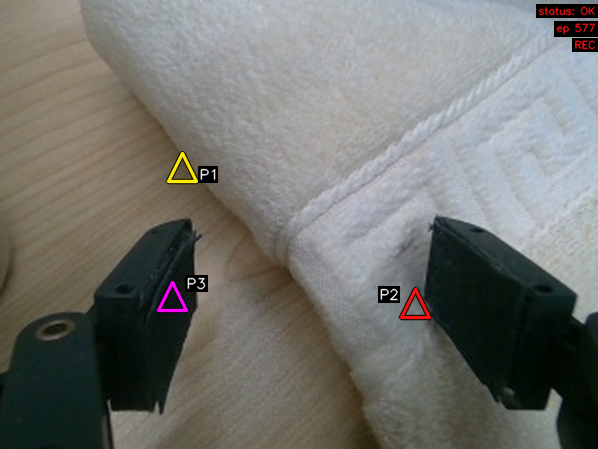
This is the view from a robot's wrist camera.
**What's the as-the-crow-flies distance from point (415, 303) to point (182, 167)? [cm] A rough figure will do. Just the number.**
10

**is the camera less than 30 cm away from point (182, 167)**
yes

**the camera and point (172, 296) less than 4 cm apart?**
no

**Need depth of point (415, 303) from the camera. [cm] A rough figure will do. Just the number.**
10

